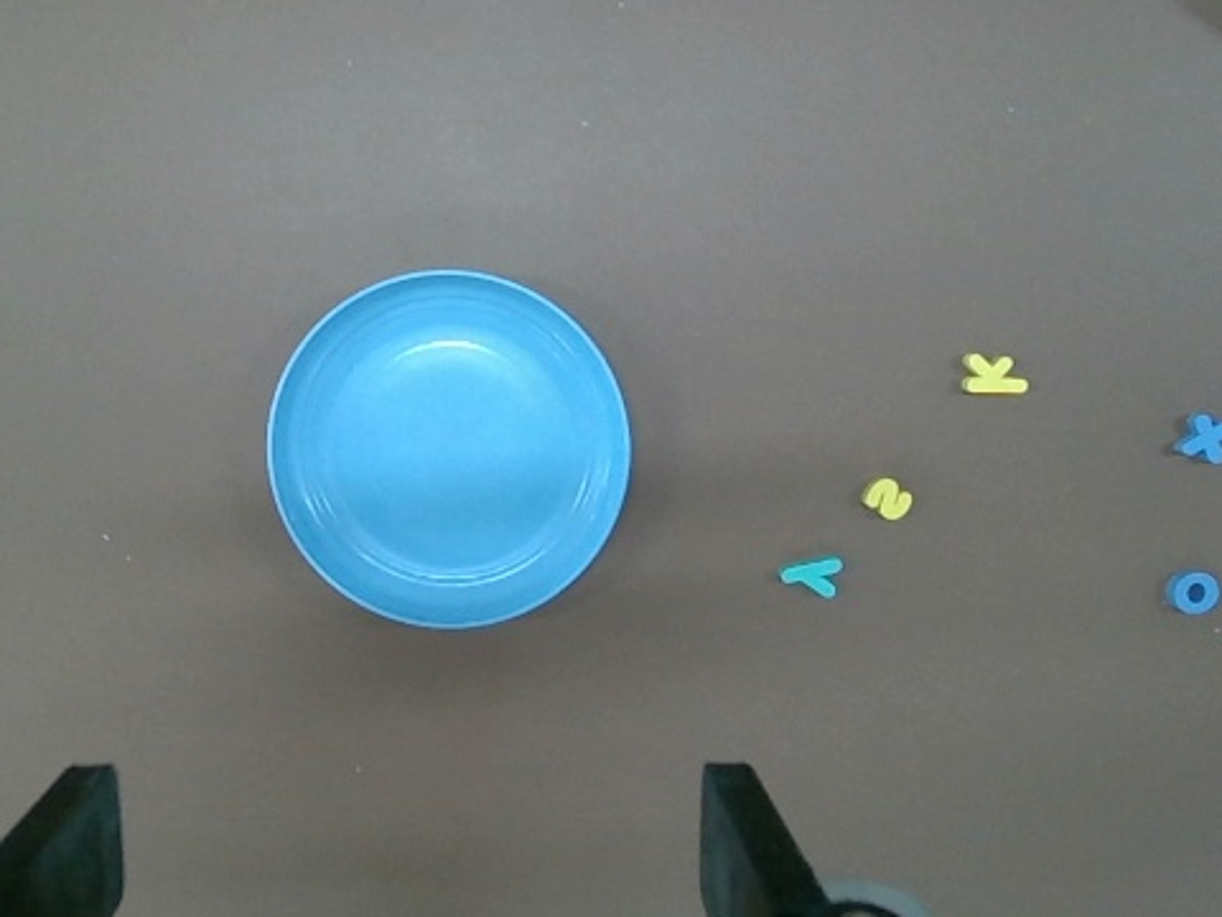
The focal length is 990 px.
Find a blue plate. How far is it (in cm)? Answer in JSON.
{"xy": [449, 441], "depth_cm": 55.5}
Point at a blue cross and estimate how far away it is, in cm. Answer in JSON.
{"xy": [1207, 439], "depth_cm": 54.9}
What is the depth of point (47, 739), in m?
0.59
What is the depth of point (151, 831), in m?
0.60
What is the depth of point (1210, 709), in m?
0.57
